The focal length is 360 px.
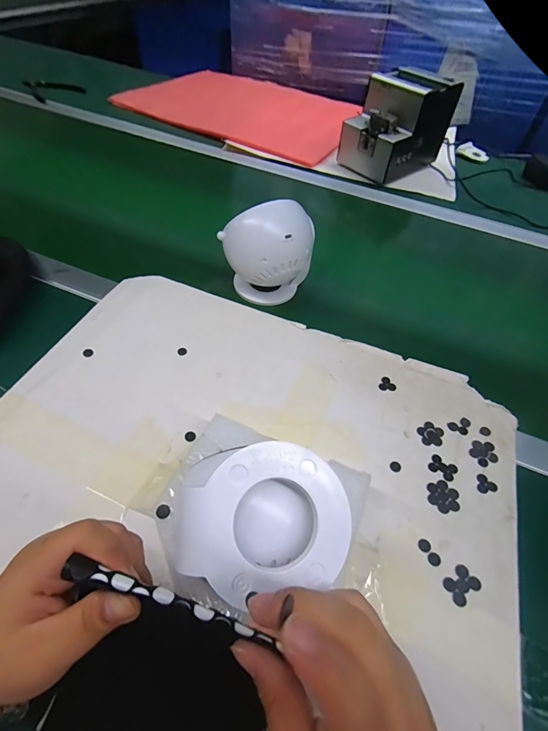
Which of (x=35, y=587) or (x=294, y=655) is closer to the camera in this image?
(x=294, y=655)

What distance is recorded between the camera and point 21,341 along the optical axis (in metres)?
0.392

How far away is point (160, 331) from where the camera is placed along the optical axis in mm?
426

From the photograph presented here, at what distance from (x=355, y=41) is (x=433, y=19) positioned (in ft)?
0.580

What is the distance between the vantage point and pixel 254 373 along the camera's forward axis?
404 mm

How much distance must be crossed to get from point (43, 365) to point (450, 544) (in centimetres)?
43.3

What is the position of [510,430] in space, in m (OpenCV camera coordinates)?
(0.249, 0.068, 0.380)

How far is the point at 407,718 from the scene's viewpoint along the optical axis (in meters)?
0.133

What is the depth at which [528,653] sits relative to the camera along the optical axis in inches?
10.57

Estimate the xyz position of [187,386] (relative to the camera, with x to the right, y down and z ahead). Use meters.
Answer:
(-0.093, 0.023, 0.388)

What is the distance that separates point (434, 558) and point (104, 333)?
40.2 centimetres

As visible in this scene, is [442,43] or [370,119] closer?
[370,119]

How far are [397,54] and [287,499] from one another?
3.691 ft

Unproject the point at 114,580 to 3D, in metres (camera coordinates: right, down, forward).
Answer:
(-0.071, 0.096, 0.162)

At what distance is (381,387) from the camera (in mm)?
402

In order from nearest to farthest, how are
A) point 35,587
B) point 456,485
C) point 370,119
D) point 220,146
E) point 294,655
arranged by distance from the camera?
point 294,655, point 35,587, point 456,485, point 370,119, point 220,146

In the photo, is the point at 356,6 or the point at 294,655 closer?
the point at 294,655

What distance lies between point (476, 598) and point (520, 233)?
0.652m

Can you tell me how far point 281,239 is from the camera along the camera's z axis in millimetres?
400

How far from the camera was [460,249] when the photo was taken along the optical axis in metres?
1.176

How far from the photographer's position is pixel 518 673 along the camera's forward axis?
0.849ft

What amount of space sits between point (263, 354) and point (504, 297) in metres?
1.076

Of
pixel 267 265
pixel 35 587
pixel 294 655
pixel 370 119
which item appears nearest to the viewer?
pixel 294 655
